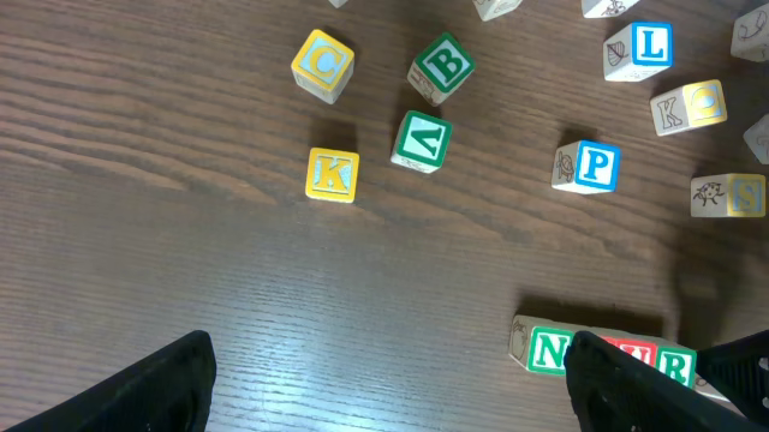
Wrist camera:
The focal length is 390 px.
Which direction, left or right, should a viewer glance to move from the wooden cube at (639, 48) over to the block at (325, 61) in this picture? left
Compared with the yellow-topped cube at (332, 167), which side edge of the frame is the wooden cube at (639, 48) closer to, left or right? right
